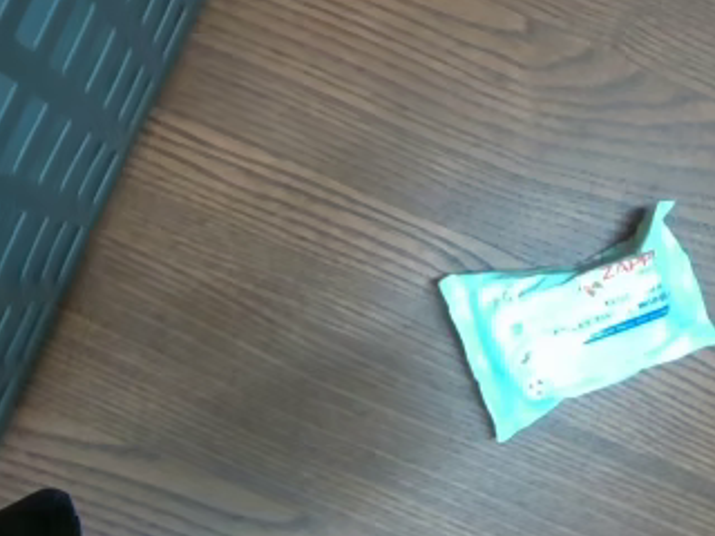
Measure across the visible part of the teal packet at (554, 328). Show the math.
Physical size ~ 12.3 cm
Endpoints: (470, 361), (693, 276)
Size in the image = sqrt((693 - 470)**2 + (361 - 276)**2) = 239 px
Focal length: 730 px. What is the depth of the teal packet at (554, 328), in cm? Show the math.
Depth = focal length * physical size / size in the image = 730 * 12.3 / 239 = 37.6 cm
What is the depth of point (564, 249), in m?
0.382
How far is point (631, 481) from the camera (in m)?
0.380
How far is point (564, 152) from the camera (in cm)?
38.5
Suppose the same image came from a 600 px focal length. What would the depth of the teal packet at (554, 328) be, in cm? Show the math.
Depth = focal length * physical size / size in the image = 600 * 12.3 / 239 = 30.9 cm
